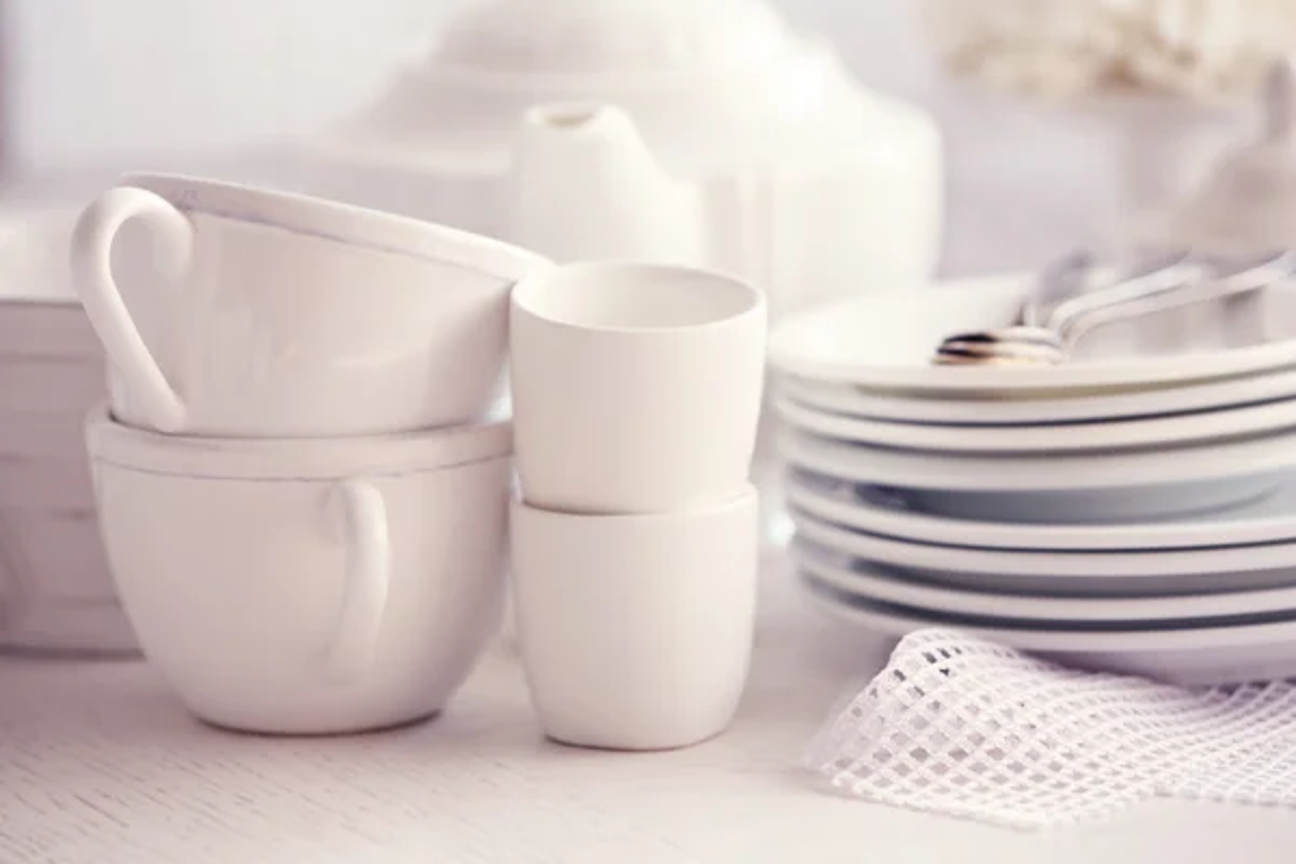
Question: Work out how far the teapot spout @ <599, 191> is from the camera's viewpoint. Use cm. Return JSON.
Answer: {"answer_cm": 92.6}

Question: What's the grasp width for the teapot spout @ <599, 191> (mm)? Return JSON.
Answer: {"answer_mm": 46}

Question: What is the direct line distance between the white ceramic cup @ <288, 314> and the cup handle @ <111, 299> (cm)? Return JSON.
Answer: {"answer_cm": 4.5}

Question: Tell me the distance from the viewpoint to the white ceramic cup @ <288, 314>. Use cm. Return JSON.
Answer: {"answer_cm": 80.8}

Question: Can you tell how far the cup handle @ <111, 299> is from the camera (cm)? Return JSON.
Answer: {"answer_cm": 80.0}

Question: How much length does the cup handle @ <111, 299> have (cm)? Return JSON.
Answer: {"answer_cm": 6.0}

